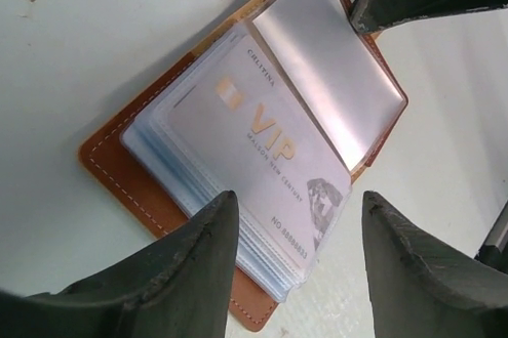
Question: What horizontal direction in the frame should the wallet at column 363, row 121 be shifted so that it lines up with the gripper?
Answer: left

Question: Going by the image alone, is the card holder at column 107, row 158 on the right or the left of the wallet at column 363, row 121?
Answer: left

Question: Would the fingertips overshoot the card holder at column 107, row 158 if the gripper advanced 2.2 cm? Yes or no?
Answer: yes

Question: gripper goes 4 cm forward, fingertips short of the wallet at column 363, row 121? Yes or no?
Answer: yes

